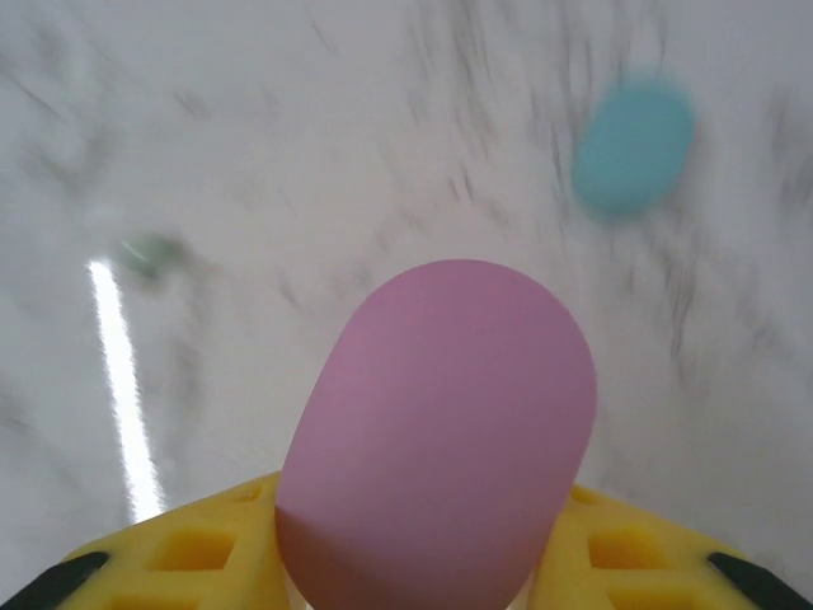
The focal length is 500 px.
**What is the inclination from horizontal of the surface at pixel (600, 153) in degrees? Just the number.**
3

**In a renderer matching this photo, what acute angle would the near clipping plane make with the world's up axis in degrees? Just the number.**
77

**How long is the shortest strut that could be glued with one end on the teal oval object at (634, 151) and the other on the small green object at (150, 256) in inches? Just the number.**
6.7

